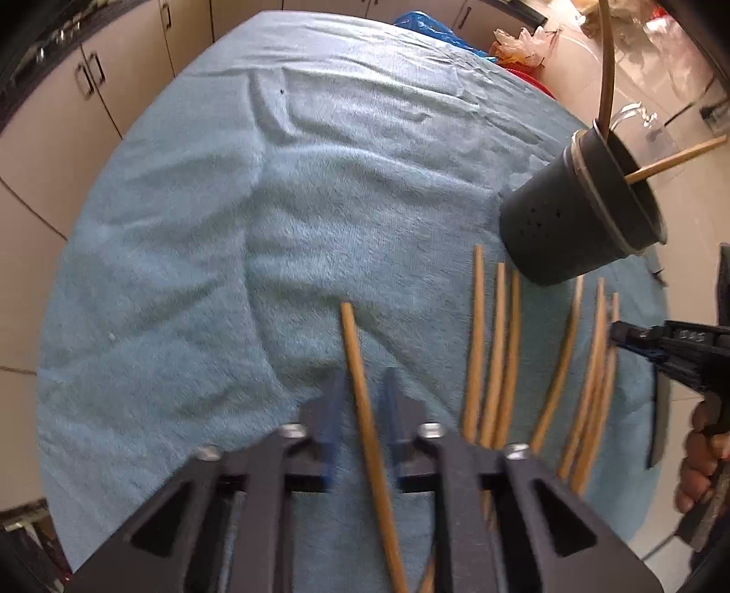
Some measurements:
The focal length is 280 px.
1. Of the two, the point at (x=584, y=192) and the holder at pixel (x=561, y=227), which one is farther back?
It would be the holder at pixel (x=561, y=227).
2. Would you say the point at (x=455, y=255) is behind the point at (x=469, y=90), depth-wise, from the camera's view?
no
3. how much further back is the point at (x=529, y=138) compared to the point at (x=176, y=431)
122 millimetres farther.
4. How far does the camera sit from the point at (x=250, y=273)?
130 millimetres or so.
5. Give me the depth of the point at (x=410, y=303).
That's 145 millimetres.
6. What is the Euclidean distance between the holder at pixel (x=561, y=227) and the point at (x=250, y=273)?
Roughly 169 millimetres in a straight line.
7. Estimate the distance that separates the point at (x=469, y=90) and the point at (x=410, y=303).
Roughly 263 millimetres in a straight line.
